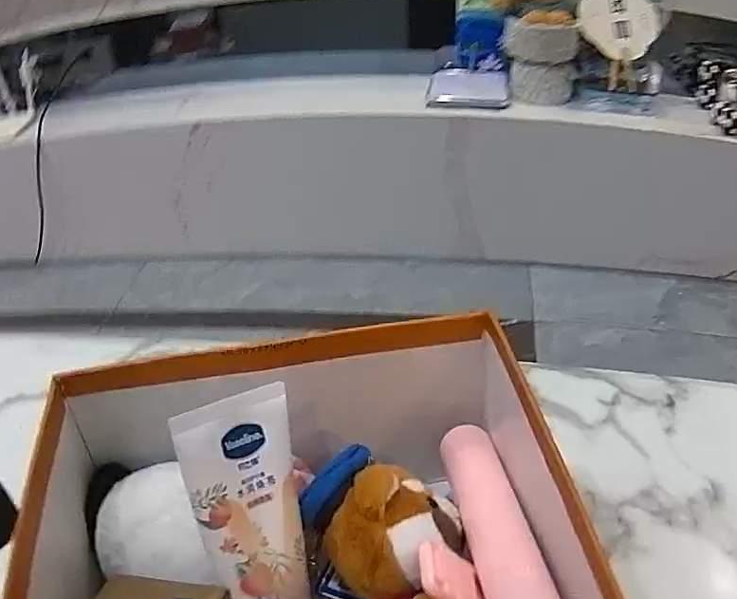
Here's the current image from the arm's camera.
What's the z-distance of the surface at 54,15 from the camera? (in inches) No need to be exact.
58
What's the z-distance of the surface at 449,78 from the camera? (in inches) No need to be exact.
56
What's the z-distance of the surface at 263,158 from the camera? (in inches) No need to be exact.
54
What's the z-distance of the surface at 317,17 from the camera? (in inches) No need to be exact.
59
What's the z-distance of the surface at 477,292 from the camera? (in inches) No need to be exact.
52
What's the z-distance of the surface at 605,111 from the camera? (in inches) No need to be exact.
51
